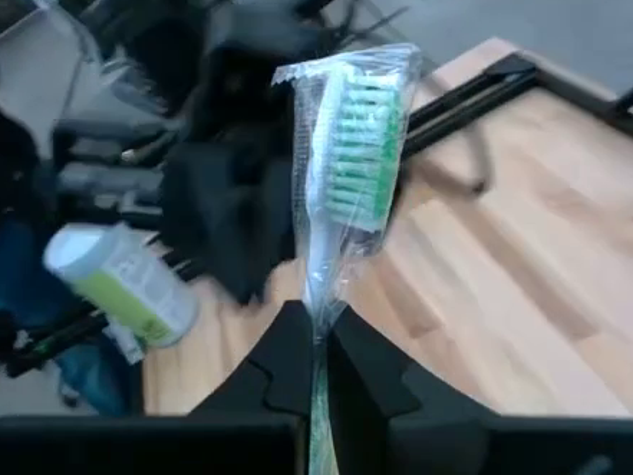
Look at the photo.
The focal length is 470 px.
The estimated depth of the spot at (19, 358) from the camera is 771 mm.
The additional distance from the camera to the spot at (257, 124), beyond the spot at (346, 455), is 164 mm.
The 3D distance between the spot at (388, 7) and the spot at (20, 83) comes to 2916 mm.
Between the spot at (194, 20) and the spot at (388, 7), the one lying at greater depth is the spot at (388, 7).
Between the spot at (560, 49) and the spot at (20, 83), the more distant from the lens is the spot at (20, 83).
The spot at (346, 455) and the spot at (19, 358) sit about 888 mm from each other.
